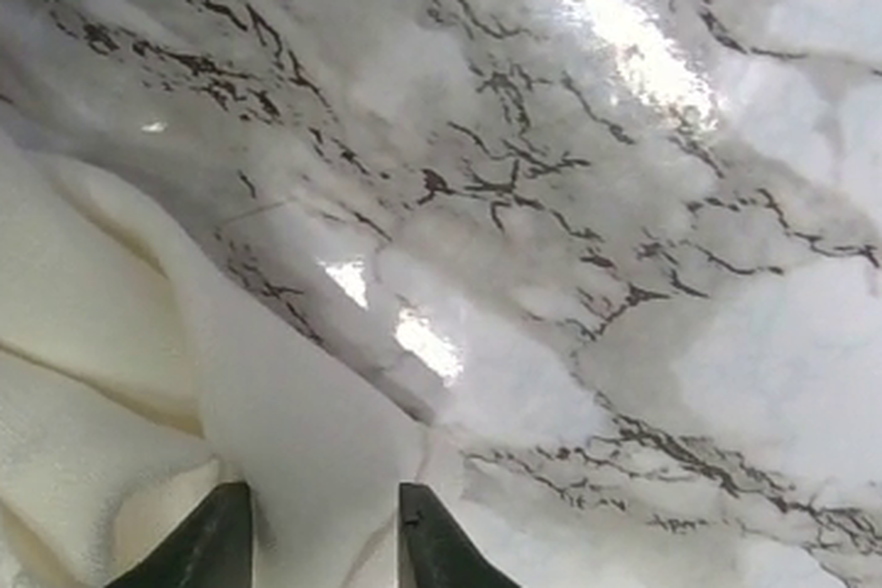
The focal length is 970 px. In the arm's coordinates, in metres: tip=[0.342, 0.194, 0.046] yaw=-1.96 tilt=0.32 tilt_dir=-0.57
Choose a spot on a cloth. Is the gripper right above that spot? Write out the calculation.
Cloth: pixel (74, 376)
Spot straight below the gripper: (322, 503)
Gap right in the picture ≈ -0.037 m
Gap up in the picture ≈ 0.019 m
Picture right, in the arm's axes = (cos(yaw), sin(yaw)) = (cos(-1.96), sin(-1.96)) = (-0.379, -0.925)
Picture up, in the arm's axes = (-sin(yaw), cos(yaw)) = (0.925, -0.379)
Move = gap right × picture right + gap up × picture up = -0.037 × (-0.379, -0.925) + 0.019 × (0.925, -0.379) = (0.032, 0.027) m
Goal = tip + move = (0.342, 0.194) + (0.032, 0.027) = (0.374, 0.221) m
Distance to move = √(0.032² + 0.027²) = 0.042 m
Lined up (within 0.02 m)? 0.042 ≥ 0.02, so no
